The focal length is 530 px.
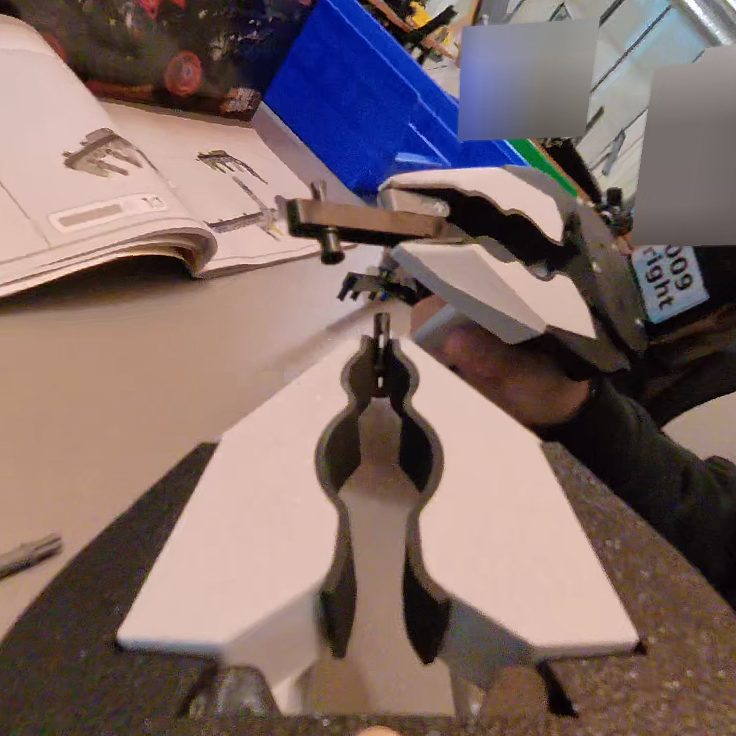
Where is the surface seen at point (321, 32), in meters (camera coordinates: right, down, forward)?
(-0.038, -0.283, 0.470)

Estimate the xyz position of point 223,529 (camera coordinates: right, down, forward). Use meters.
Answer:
(-0.021, 0.024, 0.079)

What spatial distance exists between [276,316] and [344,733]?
0.25 metres

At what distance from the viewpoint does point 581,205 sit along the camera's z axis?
24.8cm

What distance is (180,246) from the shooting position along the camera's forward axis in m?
0.24

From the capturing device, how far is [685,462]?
330mm

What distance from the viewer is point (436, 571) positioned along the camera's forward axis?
0.07 m

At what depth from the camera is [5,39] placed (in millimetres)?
235

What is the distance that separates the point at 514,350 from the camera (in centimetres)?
24.1

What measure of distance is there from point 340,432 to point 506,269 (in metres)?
0.10

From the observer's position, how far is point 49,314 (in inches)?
7.70

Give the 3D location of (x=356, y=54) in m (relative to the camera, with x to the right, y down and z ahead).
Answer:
(-0.008, -0.263, 0.465)

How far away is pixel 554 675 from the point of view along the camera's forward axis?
2.33 inches

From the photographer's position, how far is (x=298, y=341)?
0.941 feet

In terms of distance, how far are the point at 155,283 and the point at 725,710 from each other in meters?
0.24

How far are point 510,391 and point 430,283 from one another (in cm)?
10.7
